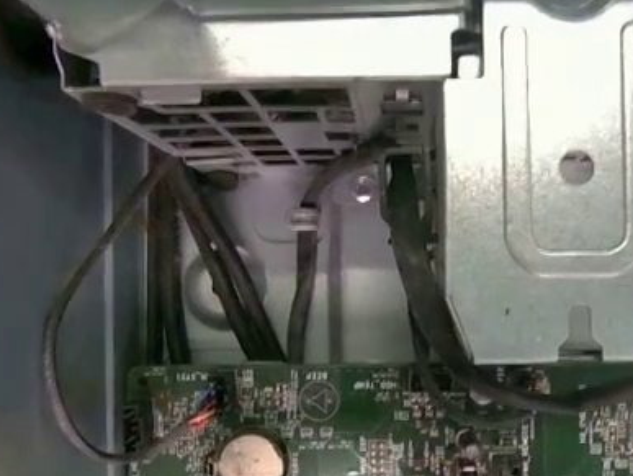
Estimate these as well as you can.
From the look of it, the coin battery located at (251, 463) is 194 millimetres from the camera.
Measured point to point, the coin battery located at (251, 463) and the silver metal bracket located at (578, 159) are 132 millimetres apart.
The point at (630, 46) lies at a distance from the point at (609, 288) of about 45 millimetres.
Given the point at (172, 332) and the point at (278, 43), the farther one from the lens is the point at (172, 332).
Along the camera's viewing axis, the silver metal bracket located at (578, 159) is 116 millimetres out.
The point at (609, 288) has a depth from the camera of 113 millimetres.
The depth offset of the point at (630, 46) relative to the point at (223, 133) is -54 millimetres.
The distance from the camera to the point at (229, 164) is 210 millimetres.
